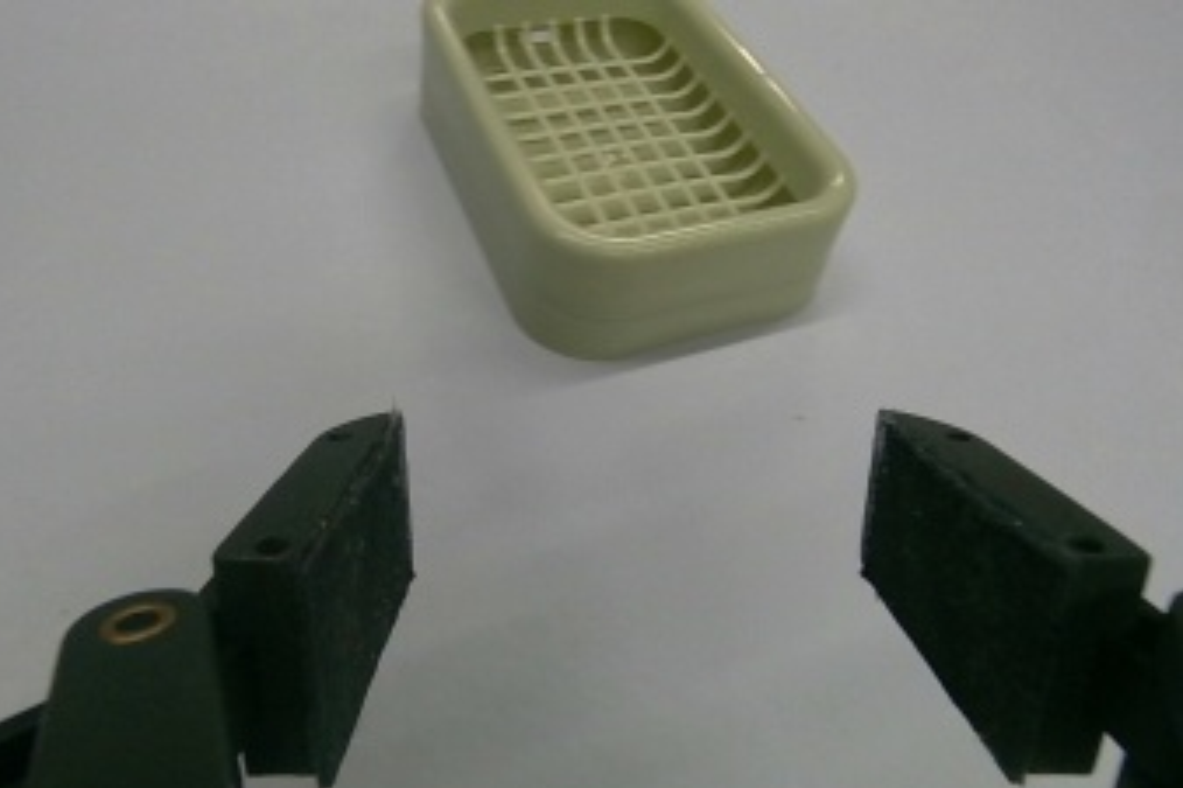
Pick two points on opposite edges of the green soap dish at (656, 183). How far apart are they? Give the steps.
True span ~ 10.2 cm
Edges: (453, 178), (852, 178)
Span in pixels = 852 - 453 = 399 px
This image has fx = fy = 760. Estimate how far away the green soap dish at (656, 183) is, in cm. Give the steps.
Depth = focal length * true span / span in pixels = 760 * 10.2 / 399 = 19.4 cm
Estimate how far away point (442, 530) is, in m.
0.155
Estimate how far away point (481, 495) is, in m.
0.161
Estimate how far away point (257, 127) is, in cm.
22.3
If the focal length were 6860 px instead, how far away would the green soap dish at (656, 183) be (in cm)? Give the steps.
Depth = focal length * true span / span in pixels = 6860 * 10.2 / 399 = 175.4 cm
